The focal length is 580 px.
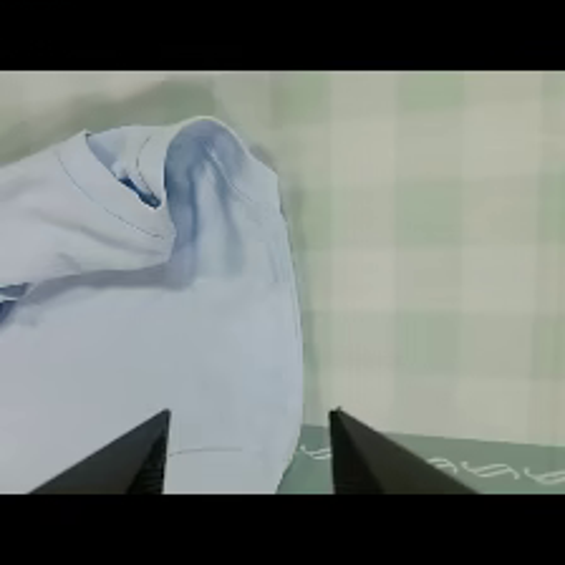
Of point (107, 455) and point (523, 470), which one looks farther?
point (523, 470)

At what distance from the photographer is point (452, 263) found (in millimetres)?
345

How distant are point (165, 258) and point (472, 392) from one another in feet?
0.723

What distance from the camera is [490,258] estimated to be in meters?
0.336

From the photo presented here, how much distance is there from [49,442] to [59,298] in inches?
4.82

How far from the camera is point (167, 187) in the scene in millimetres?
399

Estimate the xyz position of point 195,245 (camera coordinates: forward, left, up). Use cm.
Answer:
(40.3, 3.5, 4.8)

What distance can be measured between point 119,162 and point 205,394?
0.561 ft

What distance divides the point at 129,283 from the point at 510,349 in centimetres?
26.0

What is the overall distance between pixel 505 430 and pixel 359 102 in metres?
0.215

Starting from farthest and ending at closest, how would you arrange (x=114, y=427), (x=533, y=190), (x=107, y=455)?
(x=114, y=427), (x=533, y=190), (x=107, y=455)

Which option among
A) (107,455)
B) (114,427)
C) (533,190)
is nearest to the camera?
(107,455)

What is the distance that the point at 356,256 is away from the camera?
0.364 metres

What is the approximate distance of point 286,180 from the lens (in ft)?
1.221

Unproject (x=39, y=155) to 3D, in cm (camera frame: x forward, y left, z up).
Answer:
(39.7, 14.1, 10.9)

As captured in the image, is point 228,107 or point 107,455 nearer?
point 107,455

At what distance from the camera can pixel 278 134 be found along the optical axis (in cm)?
36.8

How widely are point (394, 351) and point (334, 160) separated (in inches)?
4.95

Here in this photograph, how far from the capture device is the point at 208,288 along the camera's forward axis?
1.329 ft

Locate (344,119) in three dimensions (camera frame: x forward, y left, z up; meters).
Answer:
(0.352, -0.060, 0.119)

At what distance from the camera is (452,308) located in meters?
0.348

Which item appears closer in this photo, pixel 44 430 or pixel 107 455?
pixel 107 455

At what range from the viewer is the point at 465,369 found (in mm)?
351
